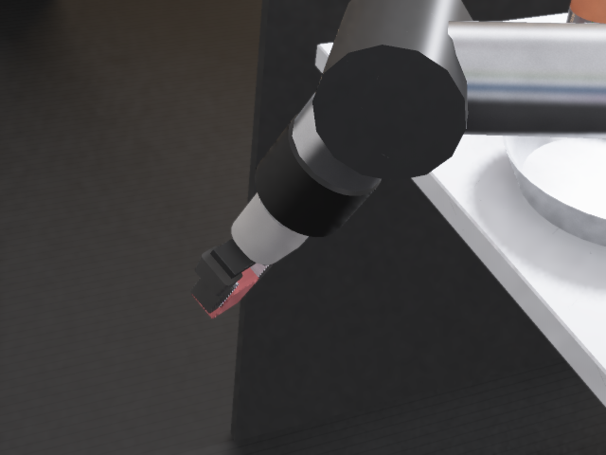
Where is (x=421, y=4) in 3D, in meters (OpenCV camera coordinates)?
(0.067, -0.126, 0.641)

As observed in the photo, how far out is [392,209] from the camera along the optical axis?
1711 mm

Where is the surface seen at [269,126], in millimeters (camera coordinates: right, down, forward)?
(-45, -135, 1524)

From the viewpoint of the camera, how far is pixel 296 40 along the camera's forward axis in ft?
4.790

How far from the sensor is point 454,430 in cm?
194.6

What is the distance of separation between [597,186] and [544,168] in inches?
2.14

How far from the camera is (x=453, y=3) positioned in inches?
26.03

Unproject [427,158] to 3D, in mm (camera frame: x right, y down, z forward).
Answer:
(69, -38, 632)

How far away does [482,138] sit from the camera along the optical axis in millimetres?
1182

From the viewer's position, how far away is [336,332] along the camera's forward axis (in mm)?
1825

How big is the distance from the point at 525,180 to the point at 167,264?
1276 mm

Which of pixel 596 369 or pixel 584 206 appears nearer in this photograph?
pixel 596 369

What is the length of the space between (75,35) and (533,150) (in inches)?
79.45

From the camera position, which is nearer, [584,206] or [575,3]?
[584,206]

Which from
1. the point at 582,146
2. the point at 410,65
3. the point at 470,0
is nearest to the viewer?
the point at 410,65

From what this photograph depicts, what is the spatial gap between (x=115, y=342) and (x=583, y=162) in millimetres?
1121

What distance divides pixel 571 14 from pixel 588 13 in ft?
0.081

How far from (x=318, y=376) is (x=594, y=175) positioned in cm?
83.7

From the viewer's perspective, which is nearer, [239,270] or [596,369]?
[239,270]

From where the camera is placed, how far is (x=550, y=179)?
112.4 centimetres

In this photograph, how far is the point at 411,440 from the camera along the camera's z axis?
192.0 cm

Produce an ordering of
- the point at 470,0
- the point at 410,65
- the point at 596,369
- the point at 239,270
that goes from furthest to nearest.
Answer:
1. the point at 470,0
2. the point at 596,369
3. the point at 239,270
4. the point at 410,65

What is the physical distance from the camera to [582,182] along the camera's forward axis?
1.125 metres
